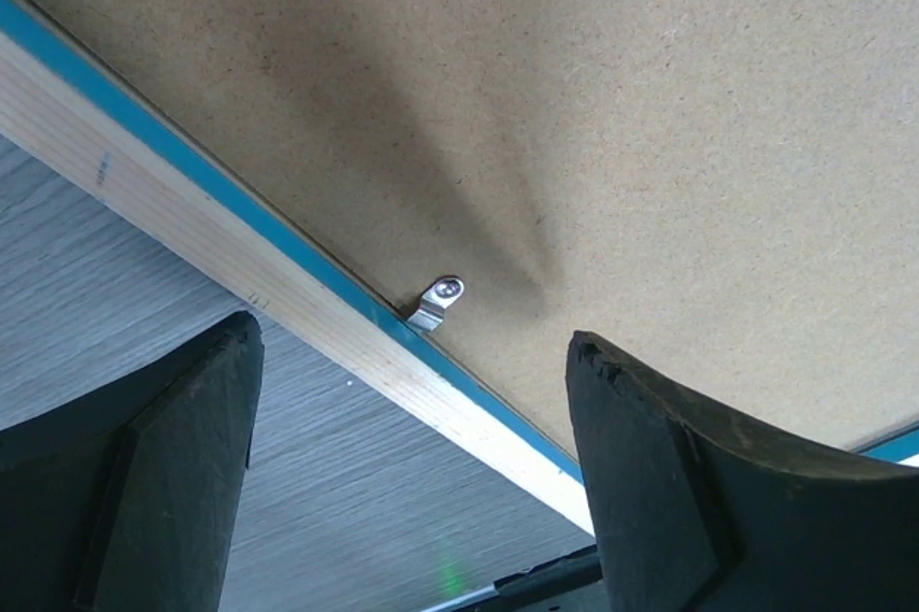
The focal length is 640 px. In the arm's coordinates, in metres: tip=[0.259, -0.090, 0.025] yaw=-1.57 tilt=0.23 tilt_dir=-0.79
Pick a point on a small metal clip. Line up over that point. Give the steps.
Small metal clip: at (435, 300)
Spot straight below the gripper: (408, 303)
Offset right in the picture ~ 0.007 m
Offset up in the picture ~ 0.000 m
Picture right, in the arm's axes = (cos(yaw), sin(yaw)) = (cos(-1.57), sin(-1.57)) = (0.001, -1.000)
Picture up, in the arm's axes = (-sin(yaw), cos(yaw)) = (1.000, 0.001)
Move = offset right * picture right + offset up * picture up = 0.007 * (0.001, -1.000) + 0.000 * (1.000, 0.001) = (0.000, -0.007) m
New position = tip + move = (0.259, -0.090) + (0.000, -0.007) = (0.259, -0.097) m
Length of the move = sqrt(0.000**2 + (-0.007)**2) = 0.007 m
Lined up before the move (within 0.02 m)? 0.007 < 0.02, so yes
